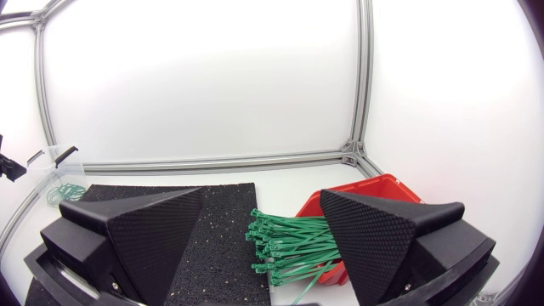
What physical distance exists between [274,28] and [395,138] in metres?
0.47

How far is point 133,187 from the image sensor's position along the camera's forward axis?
497mm

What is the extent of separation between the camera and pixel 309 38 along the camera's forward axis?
51.2 centimetres

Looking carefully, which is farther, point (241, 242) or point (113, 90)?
point (113, 90)

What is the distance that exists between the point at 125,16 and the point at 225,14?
34.8 cm

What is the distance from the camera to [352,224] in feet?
0.23

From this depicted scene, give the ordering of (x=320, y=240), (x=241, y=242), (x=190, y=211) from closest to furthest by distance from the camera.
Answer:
(x=190, y=211) < (x=320, y=240) < (x=241, y=242)

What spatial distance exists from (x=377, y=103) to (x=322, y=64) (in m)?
0.21

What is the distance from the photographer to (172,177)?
0.58 meters

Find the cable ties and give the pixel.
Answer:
(292, 246)

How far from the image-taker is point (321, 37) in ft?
1.68

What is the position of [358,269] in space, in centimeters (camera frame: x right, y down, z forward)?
(4.0, 5.4, 6.2)

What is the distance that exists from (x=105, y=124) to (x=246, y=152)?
1.796 feet

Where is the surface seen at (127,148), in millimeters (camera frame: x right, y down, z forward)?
(-502, 18, 587)

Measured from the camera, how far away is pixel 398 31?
35.5cm

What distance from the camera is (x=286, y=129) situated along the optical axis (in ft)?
2.06

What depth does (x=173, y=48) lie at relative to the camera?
481 millimetres

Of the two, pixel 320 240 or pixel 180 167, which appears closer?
pixel 320 240
